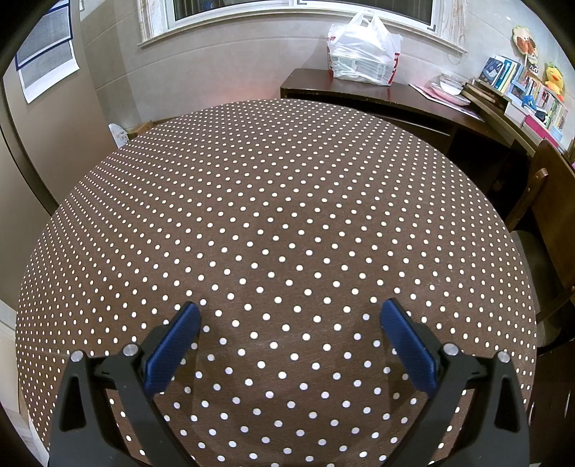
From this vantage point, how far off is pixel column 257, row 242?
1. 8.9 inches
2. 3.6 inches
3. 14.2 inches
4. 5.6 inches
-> 4. 5.6 inches
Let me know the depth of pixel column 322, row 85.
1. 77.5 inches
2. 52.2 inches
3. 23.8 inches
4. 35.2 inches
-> 3. 23.8 inches
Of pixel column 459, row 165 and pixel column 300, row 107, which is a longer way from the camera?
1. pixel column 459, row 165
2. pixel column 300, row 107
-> 1. pixel column 459, row 165
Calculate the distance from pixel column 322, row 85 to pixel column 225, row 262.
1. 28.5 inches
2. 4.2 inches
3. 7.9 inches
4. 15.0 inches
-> 1. 28.5 inches
